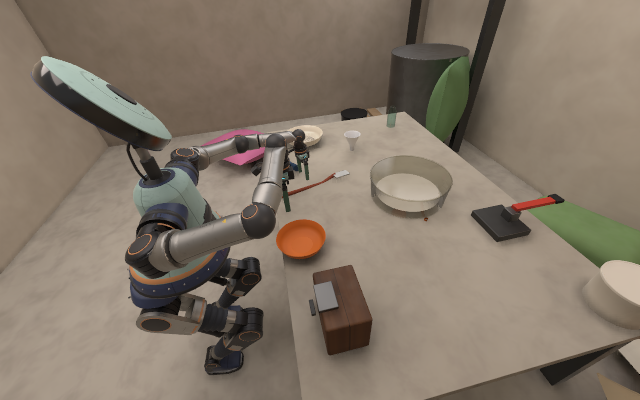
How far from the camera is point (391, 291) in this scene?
100.4cm

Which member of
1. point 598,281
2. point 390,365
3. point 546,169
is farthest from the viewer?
point 546,169

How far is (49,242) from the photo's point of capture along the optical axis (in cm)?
217.5

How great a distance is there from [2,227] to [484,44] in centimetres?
408.3

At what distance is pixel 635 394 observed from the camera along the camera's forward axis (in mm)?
1064

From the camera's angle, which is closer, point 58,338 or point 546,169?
point 58,338

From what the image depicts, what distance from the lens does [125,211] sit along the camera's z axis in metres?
2.42

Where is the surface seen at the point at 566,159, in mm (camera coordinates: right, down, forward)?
(1880, -309, 2012)

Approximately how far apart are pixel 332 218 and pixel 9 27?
347.7 centimetres

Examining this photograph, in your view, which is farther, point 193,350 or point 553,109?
point 553,109

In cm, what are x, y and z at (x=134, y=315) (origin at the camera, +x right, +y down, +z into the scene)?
(-115.0, 71.6, 163.6)

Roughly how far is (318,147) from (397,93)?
1.33 m

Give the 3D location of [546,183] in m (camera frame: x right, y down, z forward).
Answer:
(1.888, -0.138, 2.199)

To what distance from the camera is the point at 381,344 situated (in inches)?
33.96

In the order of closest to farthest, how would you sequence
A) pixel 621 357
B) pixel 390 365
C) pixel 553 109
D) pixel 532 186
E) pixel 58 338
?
pixel 390 365 → pixel 621 357 → pixel 58 338 → pixel 553 109 → pixel 532 186

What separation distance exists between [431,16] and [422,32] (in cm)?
20.8

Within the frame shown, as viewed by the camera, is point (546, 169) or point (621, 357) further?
point (546, 169)

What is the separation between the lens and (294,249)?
118.1 centimetres

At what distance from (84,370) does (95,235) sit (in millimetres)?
1178

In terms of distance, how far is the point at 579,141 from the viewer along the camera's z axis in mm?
1904

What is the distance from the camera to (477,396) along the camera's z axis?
1.22m

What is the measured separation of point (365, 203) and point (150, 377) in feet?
4.72

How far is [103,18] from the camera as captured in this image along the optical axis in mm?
2695
